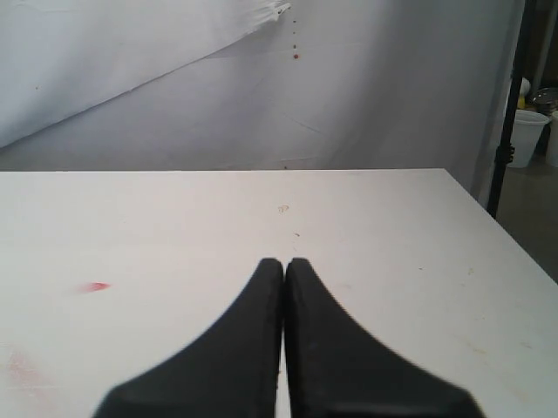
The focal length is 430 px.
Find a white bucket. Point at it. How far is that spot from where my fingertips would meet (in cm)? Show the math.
Where the fingertips would meet: at (283, 312), depth ≈ 12.0 cm
White bucket: at (529, 122), depth ≈ 261.8 cm
Forward = object depth - fingertip depth = 261.8 - 12.0 = 249.8 cm
Right of the fingertips ≈ 151.5 cm
Down from the fingertips ≈ -45.3 cm
Total distance = √(forward² + right² + down²) = √(249.8² + 151.5² + (-45.3)²) = 295.6 cm
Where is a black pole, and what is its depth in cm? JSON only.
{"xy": [504, 152], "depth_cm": 95.4}
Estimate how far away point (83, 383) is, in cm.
33.3
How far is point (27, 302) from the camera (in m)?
0.413
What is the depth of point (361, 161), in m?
1.035
